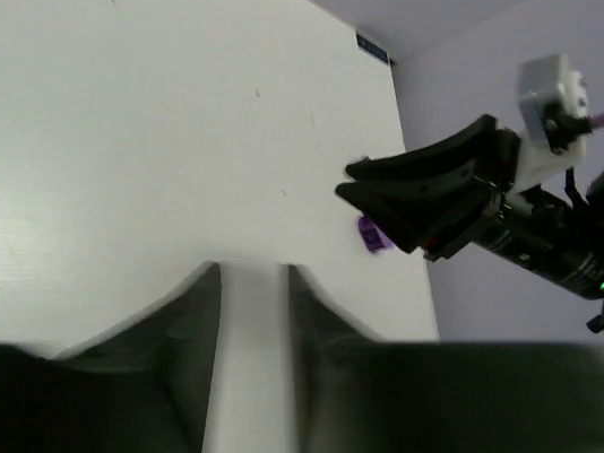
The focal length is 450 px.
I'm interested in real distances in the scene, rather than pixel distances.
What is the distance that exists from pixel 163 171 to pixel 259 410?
0.278m

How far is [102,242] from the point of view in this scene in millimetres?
388

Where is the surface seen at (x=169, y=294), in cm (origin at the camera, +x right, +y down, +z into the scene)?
(-13.1, 6.7, 42.8)

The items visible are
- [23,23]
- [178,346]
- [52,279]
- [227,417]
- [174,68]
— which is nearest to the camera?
[178,346]

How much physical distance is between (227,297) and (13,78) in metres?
0.290

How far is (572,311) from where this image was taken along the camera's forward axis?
729 mm

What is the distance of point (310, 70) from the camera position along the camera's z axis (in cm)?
69.2

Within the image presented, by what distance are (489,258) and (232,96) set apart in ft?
1.780

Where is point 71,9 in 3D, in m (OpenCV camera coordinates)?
(-0.224, -0.211, 0.412)

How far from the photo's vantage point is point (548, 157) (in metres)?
0.280

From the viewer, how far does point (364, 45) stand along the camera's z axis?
2.774 feet

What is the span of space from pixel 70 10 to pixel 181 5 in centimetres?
14.6

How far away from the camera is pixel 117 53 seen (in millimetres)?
440

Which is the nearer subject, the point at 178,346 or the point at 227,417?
the point at 178,346

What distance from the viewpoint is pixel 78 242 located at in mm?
372

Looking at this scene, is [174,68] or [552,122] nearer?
[552,122]

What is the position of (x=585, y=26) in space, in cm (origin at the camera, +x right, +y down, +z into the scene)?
(45.8, -32.5, 74.6)

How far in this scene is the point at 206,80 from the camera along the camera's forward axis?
1.720 feet

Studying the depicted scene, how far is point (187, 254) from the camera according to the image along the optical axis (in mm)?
454

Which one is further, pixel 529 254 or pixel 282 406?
pixel 282 406

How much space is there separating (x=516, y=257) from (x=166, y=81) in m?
0.384

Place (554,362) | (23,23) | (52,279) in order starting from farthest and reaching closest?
(23,23), (52,279), (554,362)

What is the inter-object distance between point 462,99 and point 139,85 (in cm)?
64.1
